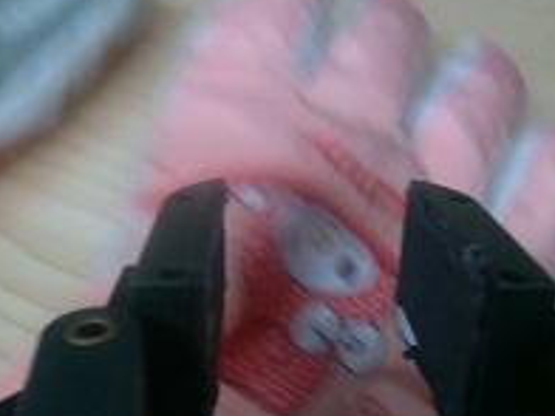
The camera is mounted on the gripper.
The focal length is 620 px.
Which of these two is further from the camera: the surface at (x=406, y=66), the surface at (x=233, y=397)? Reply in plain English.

The surface at (x=406, y=66) sits farther back.

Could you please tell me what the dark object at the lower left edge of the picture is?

It is one of the gripper's black jaws.

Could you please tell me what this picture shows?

It shows a blurry close-up of a pink and red glove with pale grey edges on a light wooden surface, seen between two black gripper jaws.

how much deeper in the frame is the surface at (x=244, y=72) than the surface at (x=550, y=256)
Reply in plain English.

Something like 28 mm.

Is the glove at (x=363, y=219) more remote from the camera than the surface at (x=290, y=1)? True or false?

False.

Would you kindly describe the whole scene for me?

A pink glove with red areas and pale grey edges lies on a light wood-grained surface, with rounded greyish-white shapes on it. Two black gripper jaws reach in from the bottom on either side, and a blurry greyish item is partly visible in the upper left corner. The whole picture is rather out of focus.

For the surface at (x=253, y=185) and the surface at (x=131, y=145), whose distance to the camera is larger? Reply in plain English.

The surface at (x=131, y=145) is more distant.

